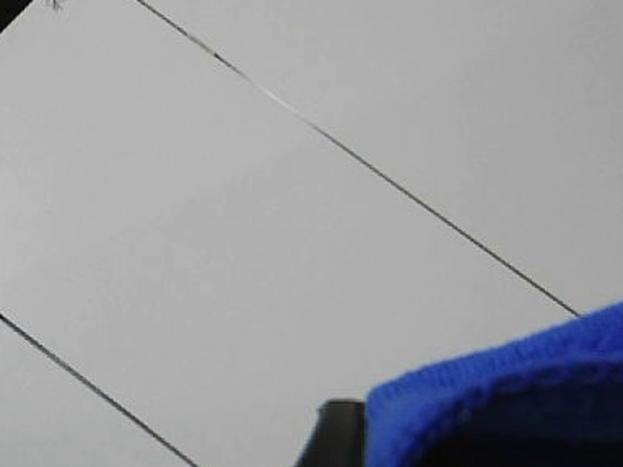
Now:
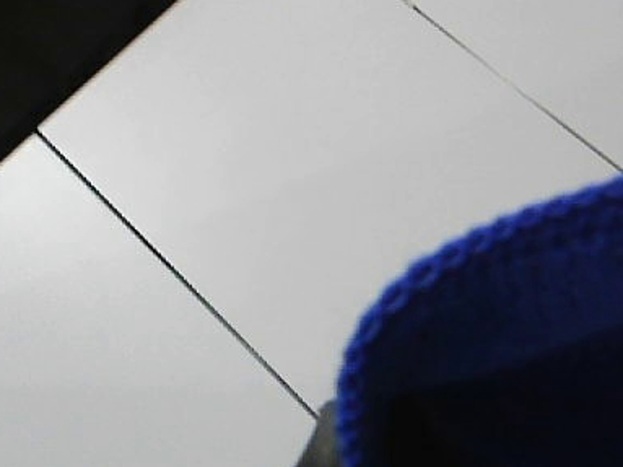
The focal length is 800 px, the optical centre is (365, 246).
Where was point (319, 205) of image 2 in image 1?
[144, 245]
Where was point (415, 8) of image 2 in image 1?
[217, 56]
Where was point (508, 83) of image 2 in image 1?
[305, 123]
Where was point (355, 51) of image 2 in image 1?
[163, 97]
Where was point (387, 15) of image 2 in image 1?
[191, 63]
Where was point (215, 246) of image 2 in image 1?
[45, 292]
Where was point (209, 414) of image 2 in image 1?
[56, 451]
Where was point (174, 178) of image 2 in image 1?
out of view
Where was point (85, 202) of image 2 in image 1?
out of view
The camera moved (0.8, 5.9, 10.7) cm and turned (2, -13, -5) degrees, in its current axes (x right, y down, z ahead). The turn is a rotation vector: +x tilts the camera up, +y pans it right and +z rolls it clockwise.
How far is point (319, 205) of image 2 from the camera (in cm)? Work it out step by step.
Match in image 1: (144, 245)
Lens distortion: small
Without the rotation = (144, 245) rotated by (-2, 13, 5) degrees = (330, 262)
Parallax in y = 262 − 205 = 57 px
Pixels from centre = 262 − 246 = 16 px
Depth = (focal length × move down − pixels from centre × move ahead) / parallax = (800 × 5.9 − 16 × 10.7) / 57 = (4720 − 171.2) / 57 = 4548.8 / 57 = 79.8 cm
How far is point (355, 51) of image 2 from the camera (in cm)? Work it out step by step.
Match in image 1: (163, 97)
Lens distortion: small
Without the rotation = (163, 97) rotated by (-2, 13, 5) degrees = (361, 121)
Parallax in y = 121 − 51 = 70 px
Pixels from centre = 121 − 246 = -125 px
Depth = (focal length × move down − pixels from centre × move ahead) / parallax = (800 × 5.9 − (-125) × 10.7) / 70 = (4720 − (-1337.5)) / 70 = 6057.5 / 70 = 86.5 cm
